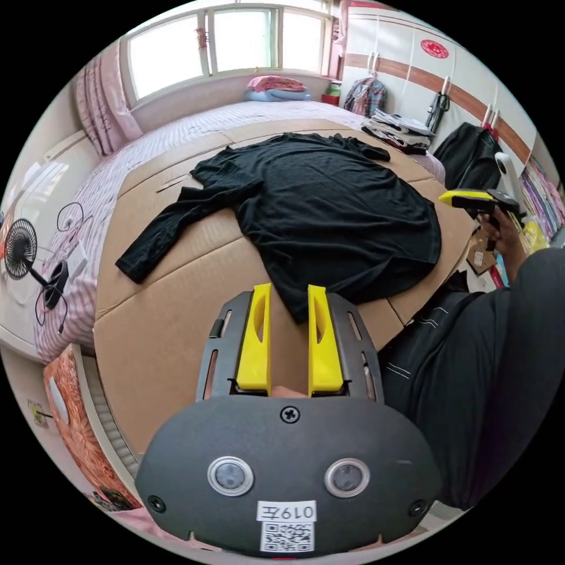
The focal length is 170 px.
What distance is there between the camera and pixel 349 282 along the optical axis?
235 mm

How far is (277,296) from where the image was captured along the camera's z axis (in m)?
0.232

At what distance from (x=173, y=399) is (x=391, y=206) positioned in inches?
21.65

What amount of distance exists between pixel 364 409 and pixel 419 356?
8.68 inches

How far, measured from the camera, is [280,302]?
0.228 metres

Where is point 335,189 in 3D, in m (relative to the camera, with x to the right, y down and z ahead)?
(0.114, -0.215, 0.320)

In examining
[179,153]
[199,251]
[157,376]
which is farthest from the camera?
[179,153]

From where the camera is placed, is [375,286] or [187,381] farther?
[375,286]

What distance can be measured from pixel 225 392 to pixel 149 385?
238mm

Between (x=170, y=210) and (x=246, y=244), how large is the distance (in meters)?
0.221

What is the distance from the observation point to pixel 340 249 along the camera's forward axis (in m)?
0.258

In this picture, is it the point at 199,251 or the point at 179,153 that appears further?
the point at 179,153

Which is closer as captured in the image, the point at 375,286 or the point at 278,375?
the point at 278,375

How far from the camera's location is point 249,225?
27.1 cm

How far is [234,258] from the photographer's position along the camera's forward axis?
0.837 ft

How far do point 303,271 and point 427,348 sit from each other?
0.728ft

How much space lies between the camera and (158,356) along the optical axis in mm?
190

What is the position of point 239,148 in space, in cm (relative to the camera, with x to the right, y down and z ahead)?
(-15.5, -47.7, 43.8)

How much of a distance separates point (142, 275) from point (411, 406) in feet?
1.526

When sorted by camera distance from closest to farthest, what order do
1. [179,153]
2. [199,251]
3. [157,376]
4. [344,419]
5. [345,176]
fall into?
[344,419] < [157,376] < [199,251] < [345,176] < [179,153]

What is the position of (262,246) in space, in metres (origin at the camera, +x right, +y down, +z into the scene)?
(-0.035, -0.064, 0.257)

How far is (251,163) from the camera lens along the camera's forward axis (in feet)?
1.226

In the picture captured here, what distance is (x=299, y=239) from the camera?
26.4cm
